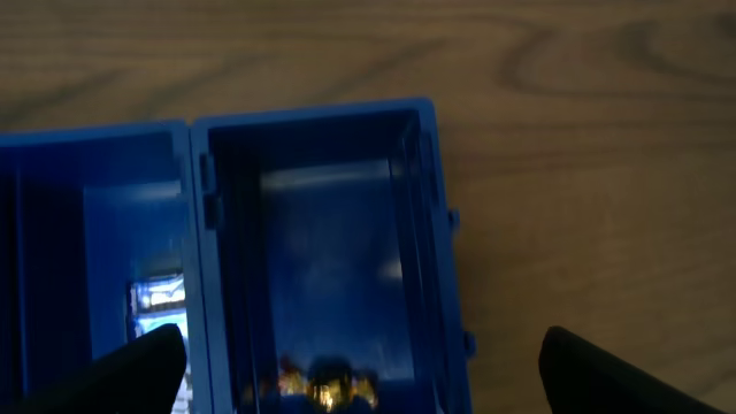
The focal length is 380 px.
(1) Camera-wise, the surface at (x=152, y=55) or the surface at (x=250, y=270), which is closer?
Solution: the surface at (x=250, y=270)
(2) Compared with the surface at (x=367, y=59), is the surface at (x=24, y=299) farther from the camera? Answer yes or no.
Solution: no
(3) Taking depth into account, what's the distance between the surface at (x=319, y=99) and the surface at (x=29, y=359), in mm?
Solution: 197 millimetres
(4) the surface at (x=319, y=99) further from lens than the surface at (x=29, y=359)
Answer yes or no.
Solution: yes
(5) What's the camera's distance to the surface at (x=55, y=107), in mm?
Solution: 224 millimetres
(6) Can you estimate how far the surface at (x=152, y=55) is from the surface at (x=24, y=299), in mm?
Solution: 152 millimetres
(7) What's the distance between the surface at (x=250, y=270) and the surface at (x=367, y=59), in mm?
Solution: 153 millimetres
